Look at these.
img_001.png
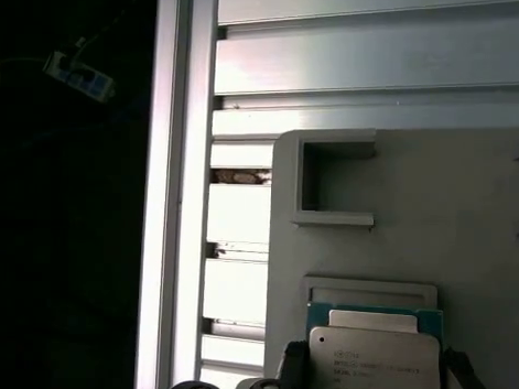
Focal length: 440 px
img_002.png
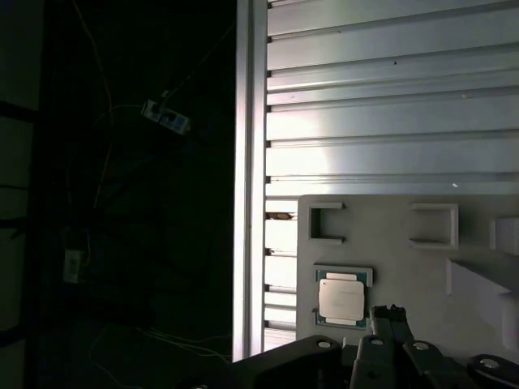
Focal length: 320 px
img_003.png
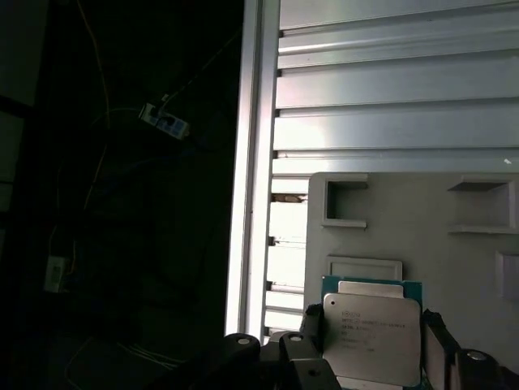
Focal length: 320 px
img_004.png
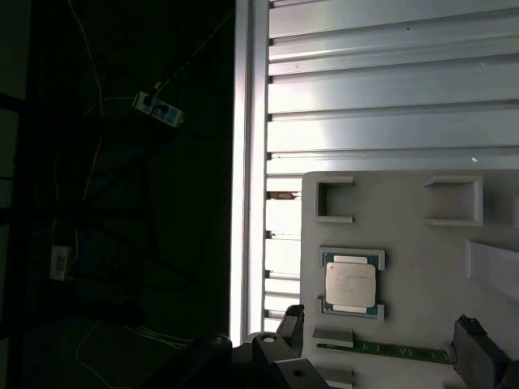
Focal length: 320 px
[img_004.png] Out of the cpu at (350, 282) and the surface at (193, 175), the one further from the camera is the surface at (193, 175).
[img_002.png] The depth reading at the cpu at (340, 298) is 30.8 centimetres.
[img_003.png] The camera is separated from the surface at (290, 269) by 28.1 centimetres.
